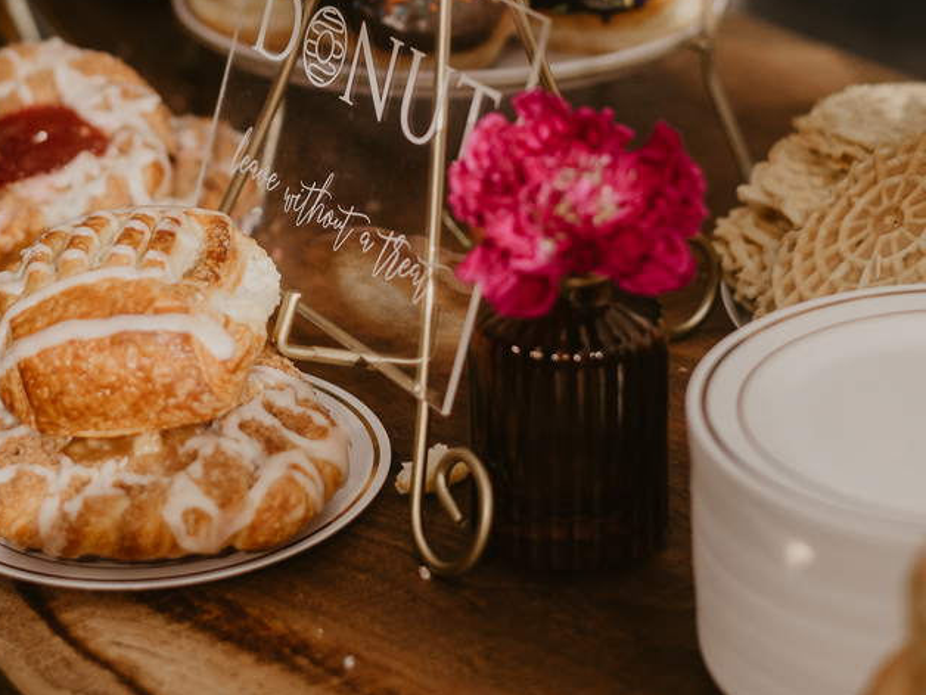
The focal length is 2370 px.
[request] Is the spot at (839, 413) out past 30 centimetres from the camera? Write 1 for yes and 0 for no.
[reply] 1
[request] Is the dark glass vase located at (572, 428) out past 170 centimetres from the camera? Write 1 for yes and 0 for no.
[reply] 0
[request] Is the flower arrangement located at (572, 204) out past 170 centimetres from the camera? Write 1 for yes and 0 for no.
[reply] 0
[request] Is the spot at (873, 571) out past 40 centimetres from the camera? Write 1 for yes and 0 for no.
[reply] 1
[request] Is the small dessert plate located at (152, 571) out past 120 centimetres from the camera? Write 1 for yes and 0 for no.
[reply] 0
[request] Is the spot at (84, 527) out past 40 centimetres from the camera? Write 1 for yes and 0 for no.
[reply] 1
